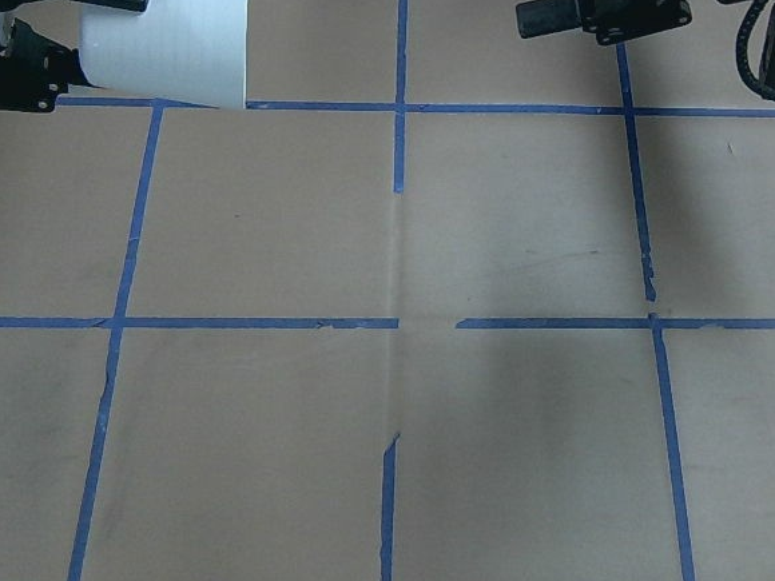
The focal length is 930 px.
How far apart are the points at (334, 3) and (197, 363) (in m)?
0.425
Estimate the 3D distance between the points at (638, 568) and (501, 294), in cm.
26.1
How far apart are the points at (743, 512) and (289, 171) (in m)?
0.523
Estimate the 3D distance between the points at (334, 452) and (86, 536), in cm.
20.6
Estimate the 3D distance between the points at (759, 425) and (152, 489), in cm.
52.2
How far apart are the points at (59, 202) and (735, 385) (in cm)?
66.0
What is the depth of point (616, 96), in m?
0.988
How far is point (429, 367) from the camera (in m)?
0.830
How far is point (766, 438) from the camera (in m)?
0.815
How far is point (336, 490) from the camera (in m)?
0.774
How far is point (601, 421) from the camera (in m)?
0.813
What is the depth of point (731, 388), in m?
0.837
